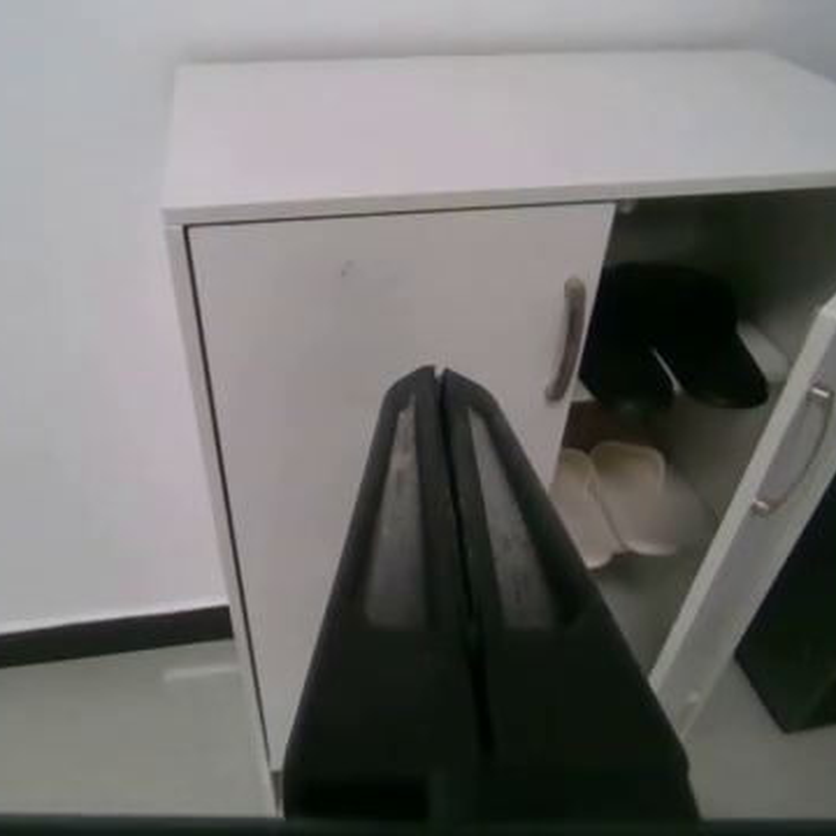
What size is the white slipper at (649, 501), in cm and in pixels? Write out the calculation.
True size ≈ 14.9 cm
Edges: (620, 442), (675, 552)
Apparent size = √((675 - 620)² + (552 - 442)²) = 123 px
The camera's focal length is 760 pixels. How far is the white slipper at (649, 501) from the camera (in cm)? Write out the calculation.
Depth = focal length · true size / apparent size = 760 · 14.9 / 123 = 92.1 cm
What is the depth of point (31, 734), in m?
1.073
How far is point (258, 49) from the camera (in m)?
0.691
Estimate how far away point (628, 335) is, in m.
0.751
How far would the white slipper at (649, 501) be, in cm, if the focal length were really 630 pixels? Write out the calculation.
Depth = focal length · true size / apparent size = 630 · 14.9 / 123 = 76.3 cm
